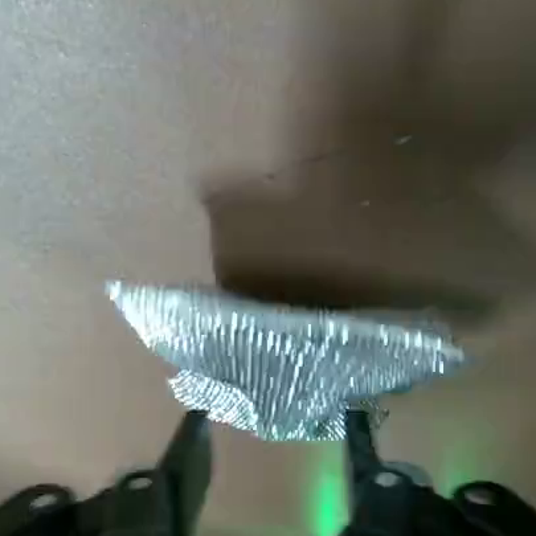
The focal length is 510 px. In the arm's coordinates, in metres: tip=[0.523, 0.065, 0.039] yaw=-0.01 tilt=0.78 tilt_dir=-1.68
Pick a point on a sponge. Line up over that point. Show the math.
Sponge: at (281, 350)
Spot straight below the gripper: (279, 431)
Offset right in the picture ≈ 0.003 m
Offset up in the picture ≈ 0.050 m
Picture right, in the arm's axes = (cos(yaw), sin(yaw)) = (cos(-0.01), sin(-0.01)) = (1.000, -0.010)
Picture up, in the arm's axes = (-sin(yaw), cos(yaw)) = (0.010, 1.000)
Move = offset right * picture right + offset up * picture up = 0.003 * (1.000, -0.010) + 0.050 * (0.010, 1.000) = (0.004, 0.050) m
Target = tip + move = (0.523, 0.065) + (0.004, 0.050) = (0.527, 0.115) m
Length of the move = sqrt(0.004^2 + 0.050^2) = 0.050 m
Already lined up (within 0.02 m)? 0.050 >= 0.02, so no
